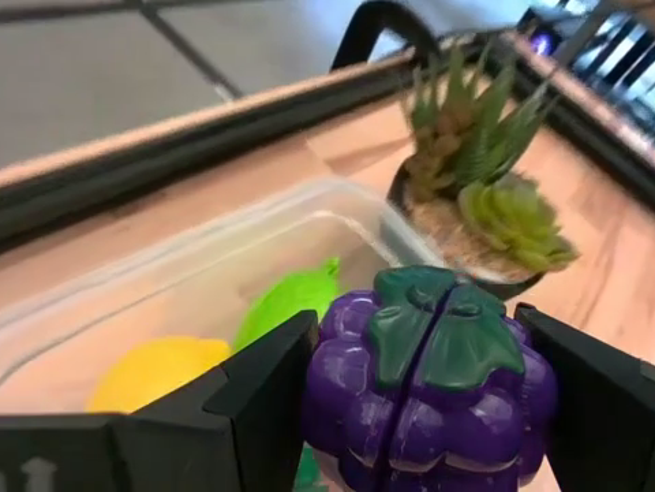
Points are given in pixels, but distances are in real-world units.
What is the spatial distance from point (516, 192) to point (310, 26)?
7.628 feet

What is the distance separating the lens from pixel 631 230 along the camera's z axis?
412mm

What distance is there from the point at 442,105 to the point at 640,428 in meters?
0.204

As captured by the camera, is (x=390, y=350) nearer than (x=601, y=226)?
Yes

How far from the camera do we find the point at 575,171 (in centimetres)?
44.4

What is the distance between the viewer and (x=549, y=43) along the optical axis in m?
2.050

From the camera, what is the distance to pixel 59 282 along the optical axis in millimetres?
208

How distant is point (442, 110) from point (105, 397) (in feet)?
0.645

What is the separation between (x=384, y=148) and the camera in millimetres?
349

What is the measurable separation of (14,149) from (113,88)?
1.317 ft

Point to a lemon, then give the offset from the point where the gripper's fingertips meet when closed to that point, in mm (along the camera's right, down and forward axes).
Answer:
(154,372), offset (-80, 23, 50)

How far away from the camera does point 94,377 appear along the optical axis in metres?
0.189

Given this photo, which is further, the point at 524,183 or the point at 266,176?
the point at 266,176

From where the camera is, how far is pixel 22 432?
3.9 centimetres

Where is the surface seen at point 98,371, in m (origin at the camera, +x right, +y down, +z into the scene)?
(-0.094, 0.052, 0.191)

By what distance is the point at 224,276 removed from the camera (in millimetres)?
235

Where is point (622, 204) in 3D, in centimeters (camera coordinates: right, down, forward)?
(31.3, -4.4, 43.7)

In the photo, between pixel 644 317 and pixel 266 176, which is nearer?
pixel 266 176
